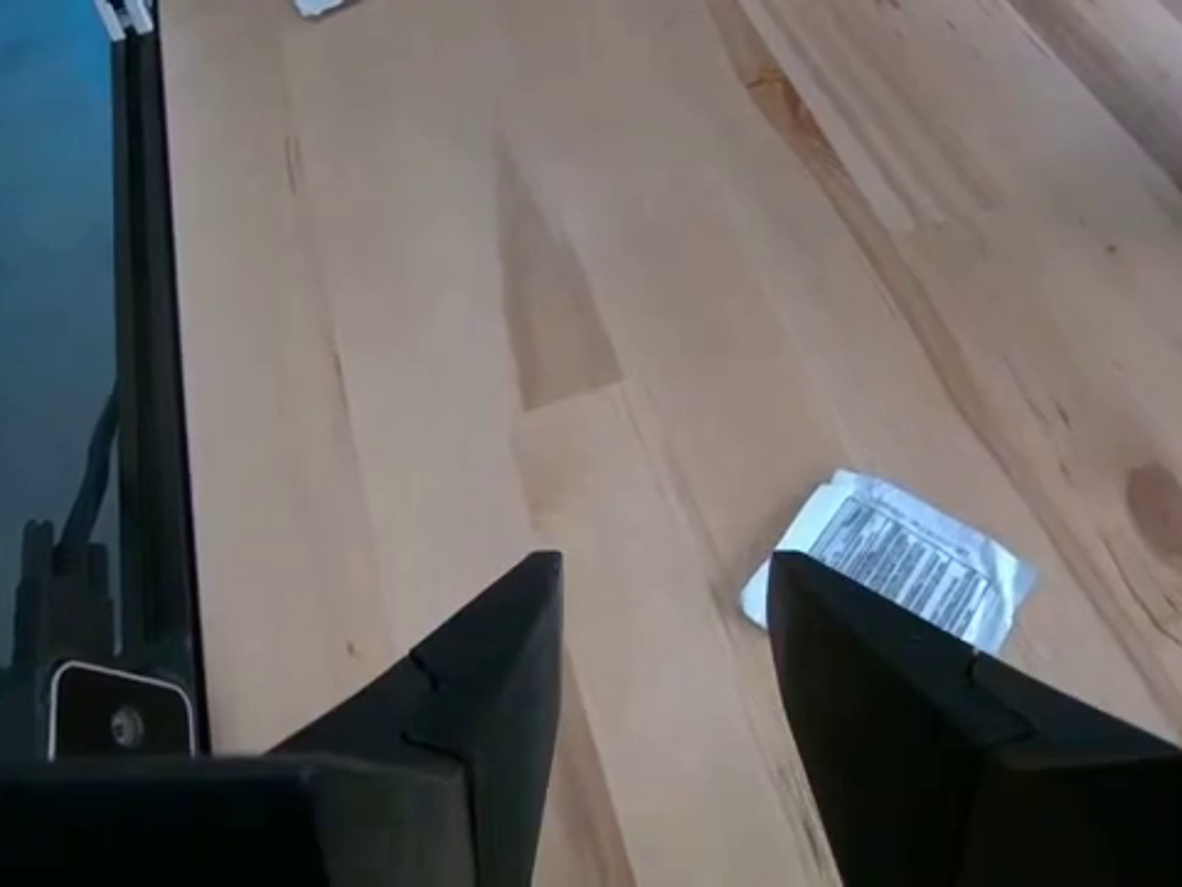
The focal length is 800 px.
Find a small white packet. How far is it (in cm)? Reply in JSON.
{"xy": [922, 558], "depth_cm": 20.0}
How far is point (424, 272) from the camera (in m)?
0.26
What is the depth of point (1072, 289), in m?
0.23
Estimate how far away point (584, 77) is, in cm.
29.5
